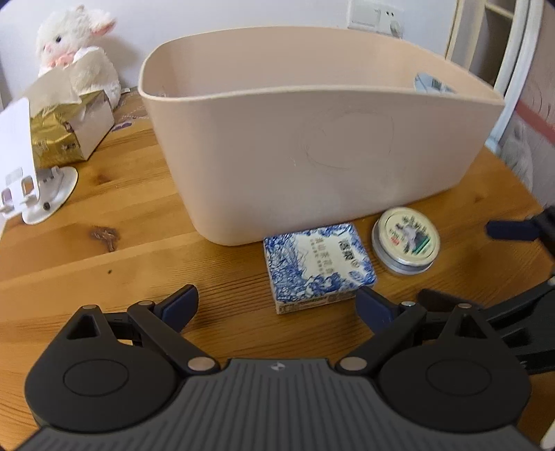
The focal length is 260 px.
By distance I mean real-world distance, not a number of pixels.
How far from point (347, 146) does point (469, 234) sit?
0.176 metres

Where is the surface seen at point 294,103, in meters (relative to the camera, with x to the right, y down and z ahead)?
(0.006, -0.049, 0.094)

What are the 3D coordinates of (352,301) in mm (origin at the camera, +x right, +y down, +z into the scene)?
(49, 50, 163)

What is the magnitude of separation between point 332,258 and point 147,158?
0.227 m

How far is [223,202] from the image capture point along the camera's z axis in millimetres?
137

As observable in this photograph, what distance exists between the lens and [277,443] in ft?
0.116

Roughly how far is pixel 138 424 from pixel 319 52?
341 mm

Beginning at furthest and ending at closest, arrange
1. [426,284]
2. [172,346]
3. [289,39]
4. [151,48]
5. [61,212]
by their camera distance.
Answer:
[151,48] → [289,39] → [61,212] → [426,284] → [172,346]

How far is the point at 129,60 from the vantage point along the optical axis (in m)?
0.373

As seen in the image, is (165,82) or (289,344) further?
(165,82)

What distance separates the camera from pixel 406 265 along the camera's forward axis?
16.0cm

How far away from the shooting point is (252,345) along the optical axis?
145mm

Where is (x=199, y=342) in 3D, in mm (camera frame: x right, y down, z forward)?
(-49, 71, 144)

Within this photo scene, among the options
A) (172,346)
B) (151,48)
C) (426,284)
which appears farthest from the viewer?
(151,48)

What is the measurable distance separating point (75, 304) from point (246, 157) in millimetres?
174

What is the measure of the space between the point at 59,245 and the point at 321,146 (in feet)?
0.801

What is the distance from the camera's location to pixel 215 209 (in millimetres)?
143

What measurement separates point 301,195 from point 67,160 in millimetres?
316

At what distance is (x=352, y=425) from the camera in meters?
0.039

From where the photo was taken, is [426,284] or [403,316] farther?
[426,284]

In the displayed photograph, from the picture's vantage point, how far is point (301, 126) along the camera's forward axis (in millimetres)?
105

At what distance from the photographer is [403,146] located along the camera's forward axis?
0.135m

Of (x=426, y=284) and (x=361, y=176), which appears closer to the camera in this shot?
(x=361, y=176)
